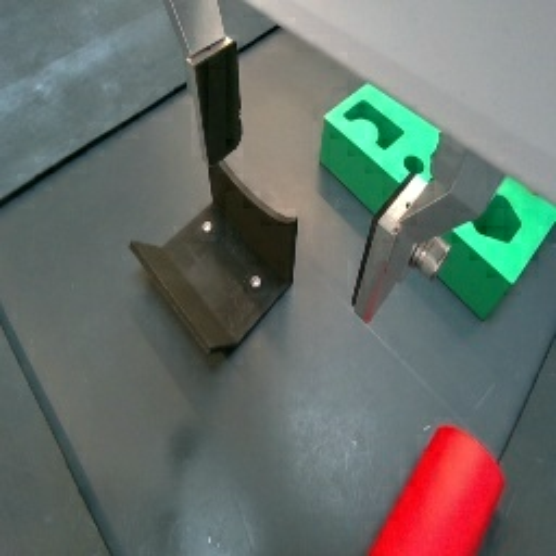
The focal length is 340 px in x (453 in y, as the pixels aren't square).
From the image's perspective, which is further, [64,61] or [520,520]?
[64,61]

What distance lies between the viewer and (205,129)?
147 millimetres

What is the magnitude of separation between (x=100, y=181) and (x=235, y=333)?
23.3cm

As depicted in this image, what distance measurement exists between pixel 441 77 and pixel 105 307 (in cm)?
33.7

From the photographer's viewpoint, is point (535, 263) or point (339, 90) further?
point (339, 90)

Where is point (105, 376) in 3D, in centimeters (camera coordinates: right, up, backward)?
(-14.9, -6.7, -30.2)

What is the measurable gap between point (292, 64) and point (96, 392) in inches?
17.14

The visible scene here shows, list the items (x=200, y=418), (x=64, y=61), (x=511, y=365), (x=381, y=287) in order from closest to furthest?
(x=381, y=287), (x=200, y=418), (x=511, y=365), (x=64, y=61)

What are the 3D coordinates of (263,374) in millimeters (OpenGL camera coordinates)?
(-7, -65, -305)

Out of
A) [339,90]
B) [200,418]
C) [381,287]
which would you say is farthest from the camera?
[339,90]

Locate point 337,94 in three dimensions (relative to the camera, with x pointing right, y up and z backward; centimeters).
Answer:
(9.6, 20.0, -49.0)

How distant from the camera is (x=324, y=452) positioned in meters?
0.276

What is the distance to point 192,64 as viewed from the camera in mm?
132

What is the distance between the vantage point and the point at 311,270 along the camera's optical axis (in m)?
0.355

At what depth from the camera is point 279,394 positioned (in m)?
0.297

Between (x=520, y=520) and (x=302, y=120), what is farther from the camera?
(x=302, y=120)

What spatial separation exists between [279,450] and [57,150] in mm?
372

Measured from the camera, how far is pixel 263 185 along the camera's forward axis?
408 millimetres

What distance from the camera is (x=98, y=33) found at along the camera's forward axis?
43.0 cm

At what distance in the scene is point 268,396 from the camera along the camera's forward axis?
296mm

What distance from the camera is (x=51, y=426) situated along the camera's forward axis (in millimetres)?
283

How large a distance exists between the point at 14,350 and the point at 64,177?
174 mm

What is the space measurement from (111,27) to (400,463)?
50.4 cm
